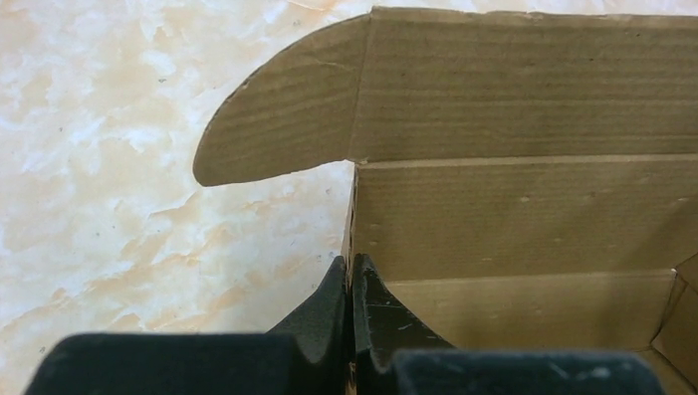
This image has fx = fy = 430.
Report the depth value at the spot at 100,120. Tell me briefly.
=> I'd say 0.255 m.
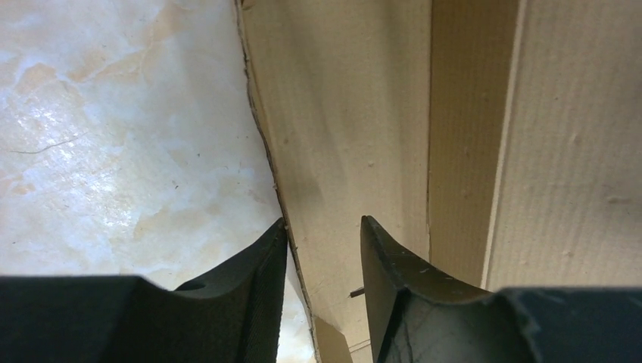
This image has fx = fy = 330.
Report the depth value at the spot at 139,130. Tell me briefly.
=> I'd say 0.134 m.
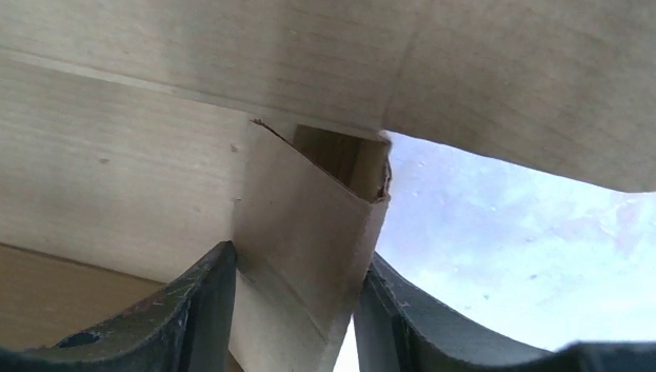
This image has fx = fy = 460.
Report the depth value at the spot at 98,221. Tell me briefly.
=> I'd say 0.167 m.
